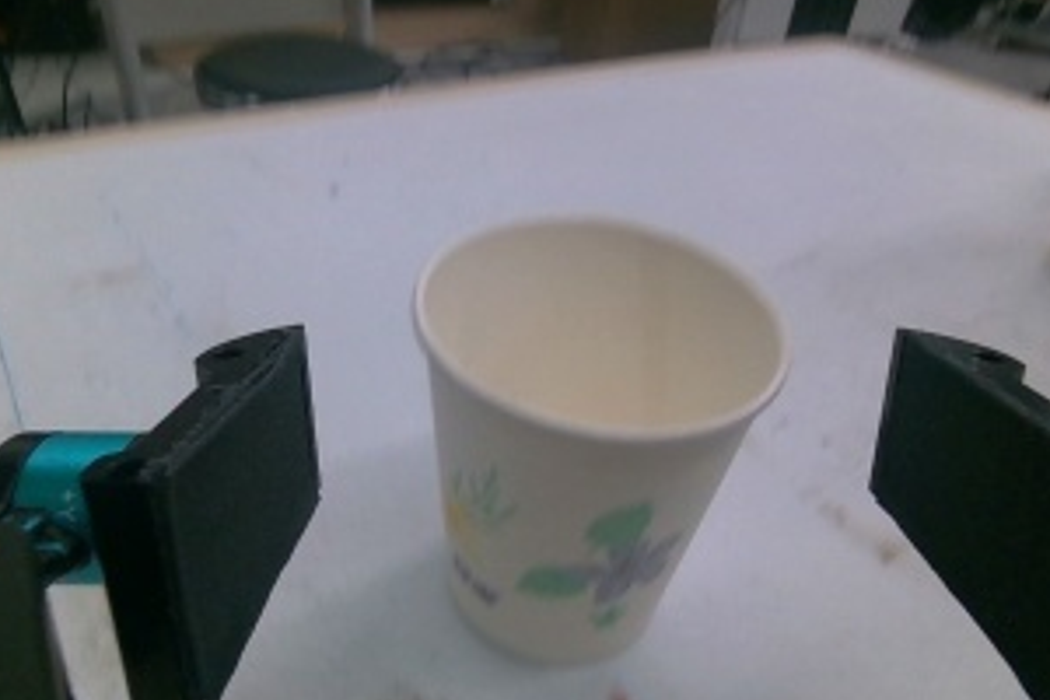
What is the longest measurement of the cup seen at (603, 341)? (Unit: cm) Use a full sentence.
The true length of the cup seen at (603, 341), not its pixel size, is 9.3 cm.
